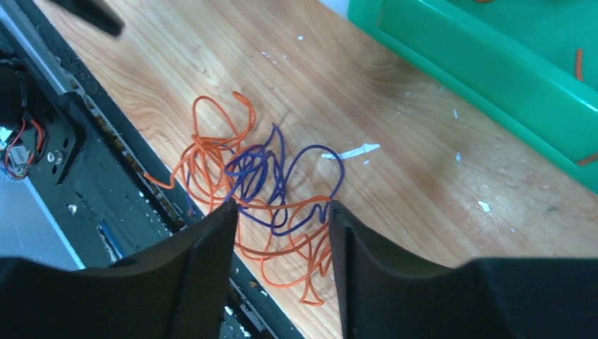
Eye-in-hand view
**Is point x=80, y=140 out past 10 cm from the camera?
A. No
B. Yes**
B

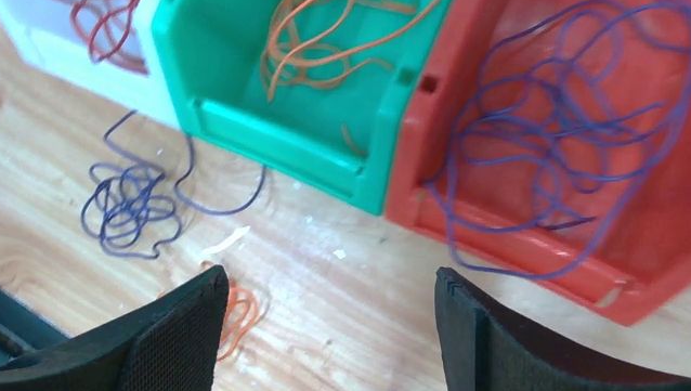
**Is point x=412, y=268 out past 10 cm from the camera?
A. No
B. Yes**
B

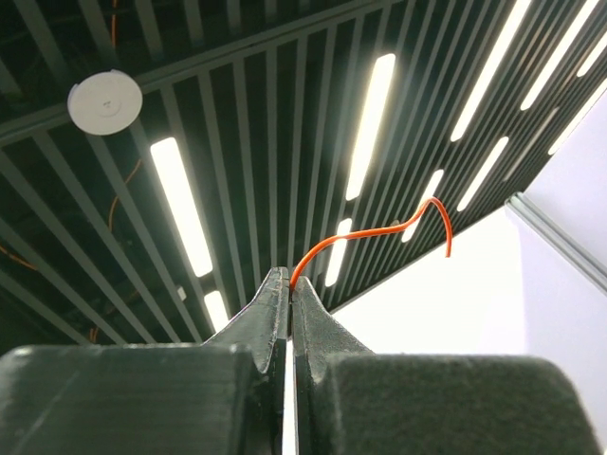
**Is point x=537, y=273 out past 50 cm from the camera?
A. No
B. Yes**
B

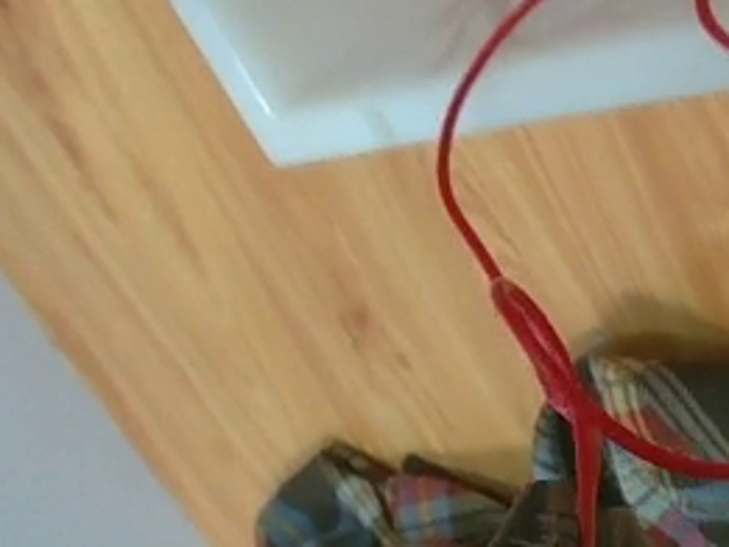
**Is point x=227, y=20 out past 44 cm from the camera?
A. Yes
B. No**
B

